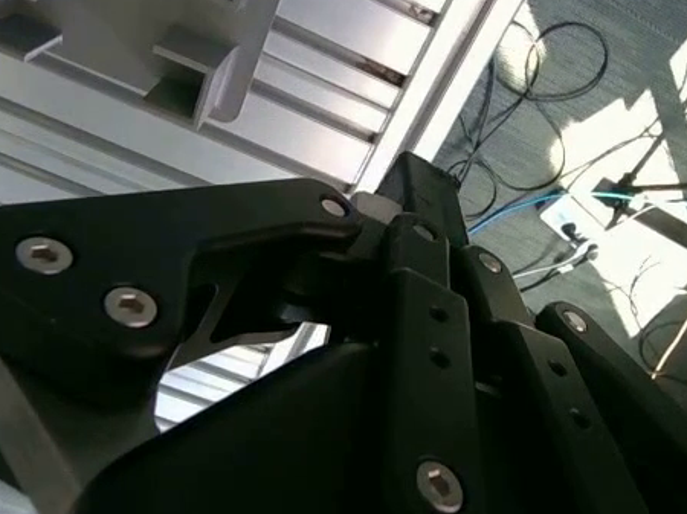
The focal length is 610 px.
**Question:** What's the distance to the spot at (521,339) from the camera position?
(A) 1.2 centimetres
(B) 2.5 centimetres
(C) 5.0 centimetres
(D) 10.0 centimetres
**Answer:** D

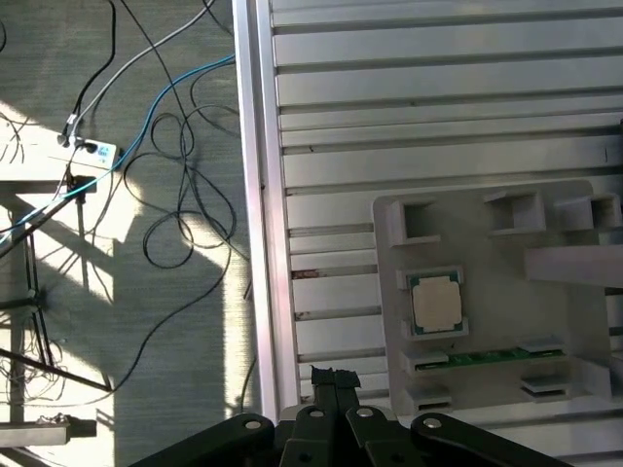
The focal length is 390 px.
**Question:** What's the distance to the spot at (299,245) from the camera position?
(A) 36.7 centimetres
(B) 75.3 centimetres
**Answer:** A

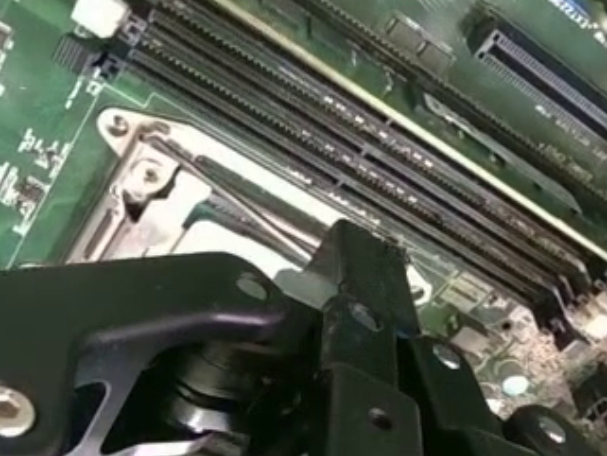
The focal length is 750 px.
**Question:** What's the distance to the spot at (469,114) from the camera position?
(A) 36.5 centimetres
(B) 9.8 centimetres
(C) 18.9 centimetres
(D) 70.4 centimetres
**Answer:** C

